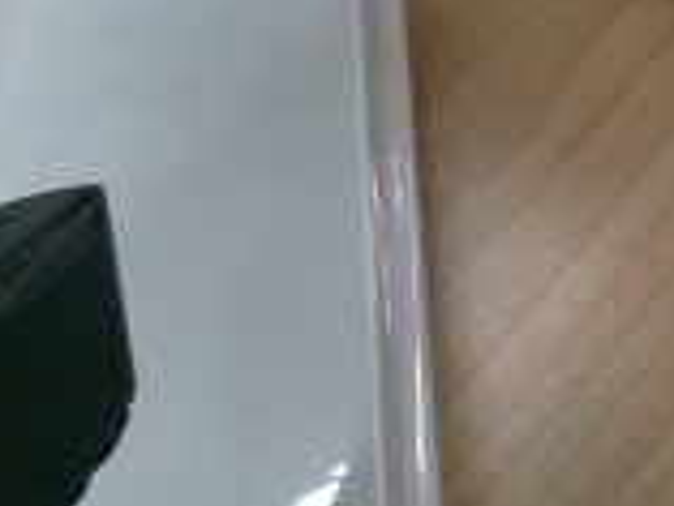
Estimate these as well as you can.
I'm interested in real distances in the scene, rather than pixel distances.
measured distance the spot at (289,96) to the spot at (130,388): 3.5 in
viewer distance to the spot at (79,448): 3.4 in
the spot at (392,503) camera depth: 5.4 in
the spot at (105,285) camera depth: 3.5 in
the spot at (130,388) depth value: 3.7 in
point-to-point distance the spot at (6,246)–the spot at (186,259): 3.2 in
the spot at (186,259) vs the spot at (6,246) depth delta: 3.2 in
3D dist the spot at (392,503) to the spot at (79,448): 2.5 in
